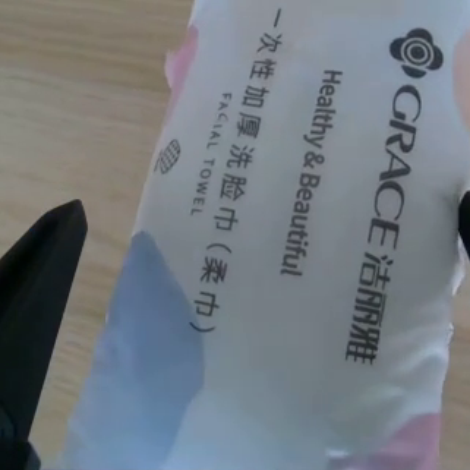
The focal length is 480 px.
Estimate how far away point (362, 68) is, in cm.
11.6
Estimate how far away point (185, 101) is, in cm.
12.5
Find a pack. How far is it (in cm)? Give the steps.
Position in the image: (314, 235)
Opposite edges: (141, 198), (461, 247)
Span in pixels = √((461 − 141)² + (247 − 198)²) = 324 px
Real span ≈ 7.9 cm
Depth = focal length × real span / span in pixels = 480 × 7.9 / 324 = 11.7 cm
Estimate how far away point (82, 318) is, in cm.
21.1
